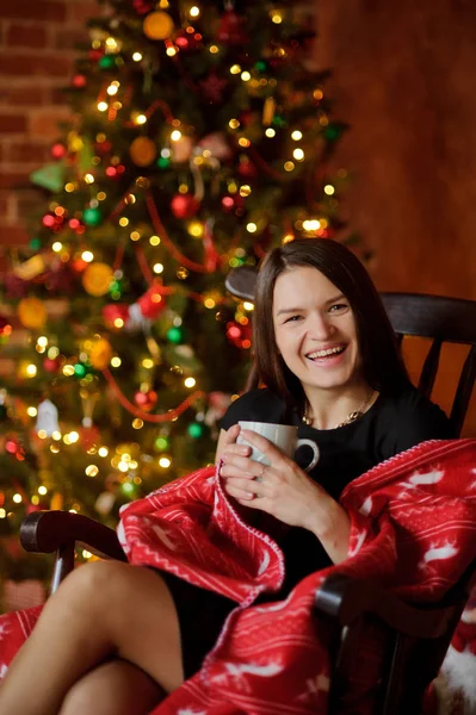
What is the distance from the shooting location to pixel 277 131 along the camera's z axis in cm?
240

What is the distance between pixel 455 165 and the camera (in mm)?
3039

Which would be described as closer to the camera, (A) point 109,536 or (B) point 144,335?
(A) point 109,536

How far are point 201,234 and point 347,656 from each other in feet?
4.98

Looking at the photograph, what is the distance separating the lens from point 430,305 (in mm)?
1551

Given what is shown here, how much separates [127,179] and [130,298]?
309mm

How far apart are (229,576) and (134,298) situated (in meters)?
1.25

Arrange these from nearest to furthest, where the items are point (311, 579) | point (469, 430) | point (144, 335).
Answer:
point (311, 579)
point (144, 335)
point (469, 430)

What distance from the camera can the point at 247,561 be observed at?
1.30m

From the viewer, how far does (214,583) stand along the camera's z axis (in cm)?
117

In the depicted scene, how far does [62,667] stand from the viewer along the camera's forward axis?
111cm

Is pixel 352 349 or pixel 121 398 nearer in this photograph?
pixel 352 349

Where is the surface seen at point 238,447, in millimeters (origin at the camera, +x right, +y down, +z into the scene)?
(0, 124, 1251)

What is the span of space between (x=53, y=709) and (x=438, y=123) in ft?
8.15

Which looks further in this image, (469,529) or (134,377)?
(134,377)

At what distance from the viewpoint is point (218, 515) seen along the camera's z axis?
1.33 metres

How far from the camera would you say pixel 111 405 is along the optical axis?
244 centimetres

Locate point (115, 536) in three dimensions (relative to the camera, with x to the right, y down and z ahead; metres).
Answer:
(-0.19, 0.28, 1.42)

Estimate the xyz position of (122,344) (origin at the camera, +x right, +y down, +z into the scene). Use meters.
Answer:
(-0.30, -0.03, 2.37)

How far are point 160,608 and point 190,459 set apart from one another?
1.15 m

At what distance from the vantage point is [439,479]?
51.0 inches

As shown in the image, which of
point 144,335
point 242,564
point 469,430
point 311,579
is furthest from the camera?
point 469,430

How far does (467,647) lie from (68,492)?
1.35 meters
